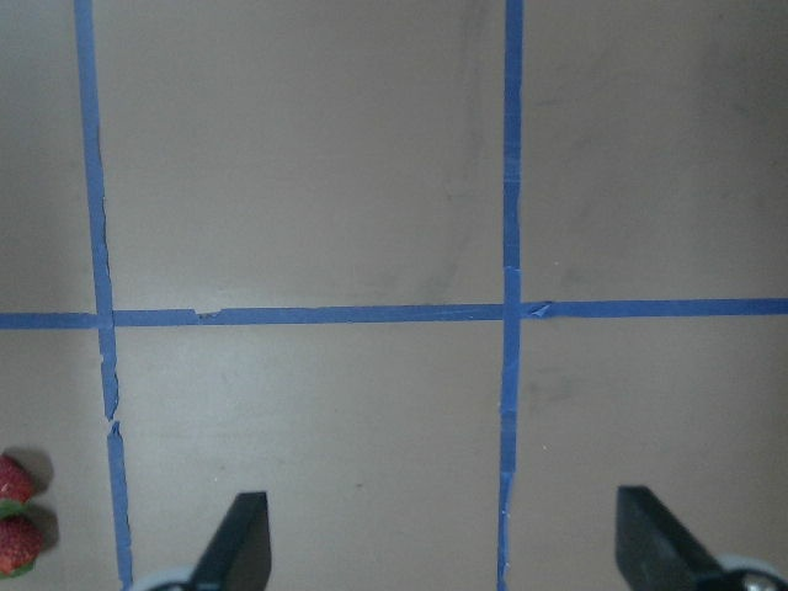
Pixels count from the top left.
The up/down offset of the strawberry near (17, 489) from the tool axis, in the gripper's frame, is 3 inches down.
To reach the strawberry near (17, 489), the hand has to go left.
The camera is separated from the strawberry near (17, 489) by 13 inches.
